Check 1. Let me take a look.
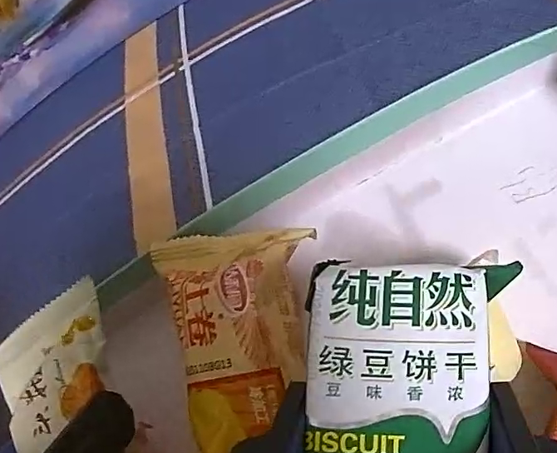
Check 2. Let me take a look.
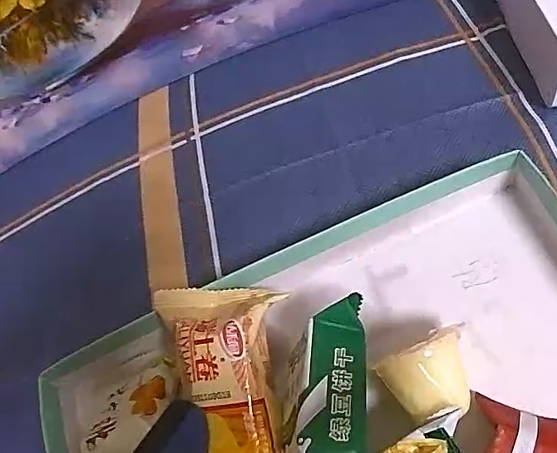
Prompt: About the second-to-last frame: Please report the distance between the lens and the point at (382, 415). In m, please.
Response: 0.098 m

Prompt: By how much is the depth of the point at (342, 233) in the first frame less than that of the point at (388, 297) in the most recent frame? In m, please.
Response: 0.047 m

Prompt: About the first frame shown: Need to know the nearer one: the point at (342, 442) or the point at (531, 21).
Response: The point at (342, 442)

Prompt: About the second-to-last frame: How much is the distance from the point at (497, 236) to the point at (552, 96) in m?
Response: 0.067 m

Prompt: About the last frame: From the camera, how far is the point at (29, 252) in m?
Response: 0.355 m

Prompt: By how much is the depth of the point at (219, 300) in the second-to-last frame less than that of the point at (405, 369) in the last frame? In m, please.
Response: 0.029 m

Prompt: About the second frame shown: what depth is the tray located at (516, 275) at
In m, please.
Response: 0.234 m

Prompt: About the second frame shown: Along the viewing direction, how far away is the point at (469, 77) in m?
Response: 0.301 m

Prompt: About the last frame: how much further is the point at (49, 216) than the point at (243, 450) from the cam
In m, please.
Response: 0.163 m

